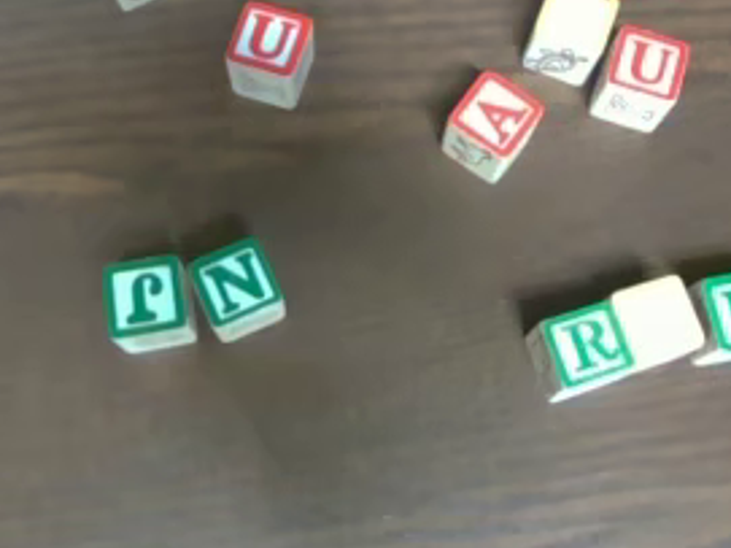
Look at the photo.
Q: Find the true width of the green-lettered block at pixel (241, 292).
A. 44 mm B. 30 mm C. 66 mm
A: B
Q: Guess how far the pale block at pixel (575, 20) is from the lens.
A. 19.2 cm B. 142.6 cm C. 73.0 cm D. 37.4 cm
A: D
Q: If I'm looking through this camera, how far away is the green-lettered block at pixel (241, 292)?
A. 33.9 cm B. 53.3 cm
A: A
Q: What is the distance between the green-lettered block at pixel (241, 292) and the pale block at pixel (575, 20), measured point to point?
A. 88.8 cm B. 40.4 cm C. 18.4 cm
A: C
